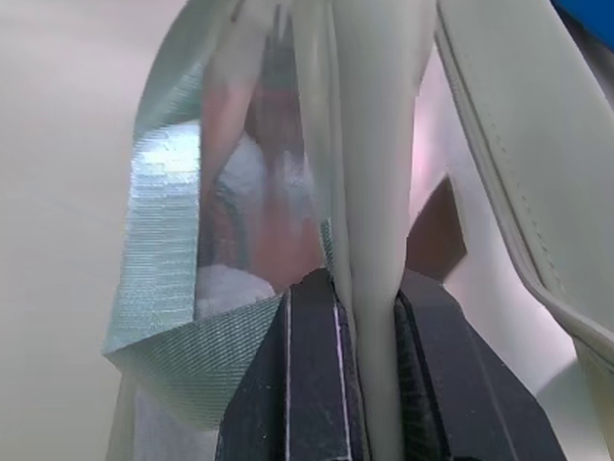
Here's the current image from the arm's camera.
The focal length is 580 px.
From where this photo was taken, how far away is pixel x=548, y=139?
It's roughly 4.7 inches from the lens.
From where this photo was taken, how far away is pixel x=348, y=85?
It's roughly 3.5 inches from the lens.
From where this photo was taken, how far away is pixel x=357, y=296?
It's roughly 3.0 inches from the lens.
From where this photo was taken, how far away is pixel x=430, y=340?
It's roughly 2.7 inches from the lens.
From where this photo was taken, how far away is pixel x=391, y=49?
It's roughly 3.5 inches from the lens.
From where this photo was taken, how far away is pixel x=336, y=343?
It's roughly 2.7 inches from the lens.
